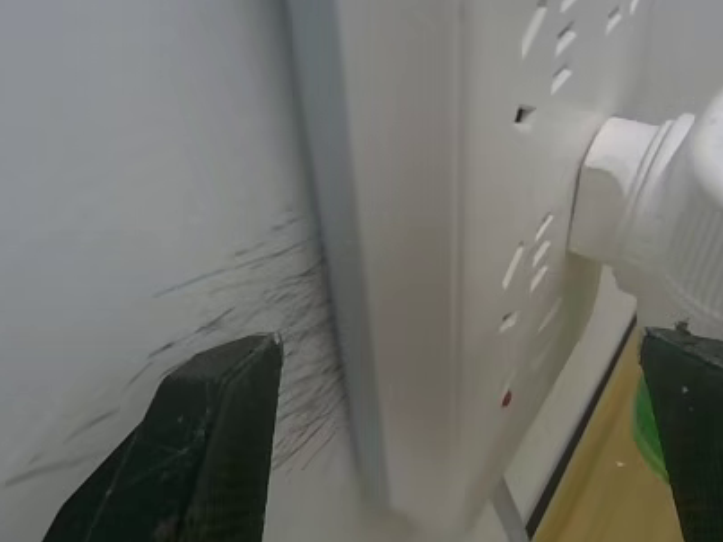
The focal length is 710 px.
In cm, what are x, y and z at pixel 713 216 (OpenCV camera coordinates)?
(5.3, -0.8, 10.5)

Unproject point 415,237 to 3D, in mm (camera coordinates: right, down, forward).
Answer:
(8, -5, 100)

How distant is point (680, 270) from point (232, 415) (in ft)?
0.255

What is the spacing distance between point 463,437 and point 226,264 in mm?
56

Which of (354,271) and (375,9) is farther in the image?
(354,271)

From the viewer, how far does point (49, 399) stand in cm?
8.6

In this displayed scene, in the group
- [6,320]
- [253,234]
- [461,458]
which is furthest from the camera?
[461,458]

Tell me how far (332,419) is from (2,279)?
0.073m

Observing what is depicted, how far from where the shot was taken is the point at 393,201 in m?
0.098

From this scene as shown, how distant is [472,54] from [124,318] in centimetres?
5.3

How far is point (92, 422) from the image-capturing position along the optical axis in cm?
9.1

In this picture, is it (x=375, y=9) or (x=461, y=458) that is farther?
(x=461, y=458)

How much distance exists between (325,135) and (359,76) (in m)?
0.013

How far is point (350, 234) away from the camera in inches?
4.21

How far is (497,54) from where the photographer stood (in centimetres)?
8.7

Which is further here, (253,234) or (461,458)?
(461,458)

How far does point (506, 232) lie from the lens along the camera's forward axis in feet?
0.363

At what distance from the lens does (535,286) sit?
13.4 centimetres

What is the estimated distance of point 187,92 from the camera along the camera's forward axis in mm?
86

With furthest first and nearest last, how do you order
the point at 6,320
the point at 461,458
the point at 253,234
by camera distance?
the point at 461,458, the point at 253,234, the point at 6,320

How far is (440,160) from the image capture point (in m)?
0.090

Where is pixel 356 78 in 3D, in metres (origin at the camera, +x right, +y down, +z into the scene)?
(-0.001, -0.023, 0.088)

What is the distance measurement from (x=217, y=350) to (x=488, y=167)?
4.3cm
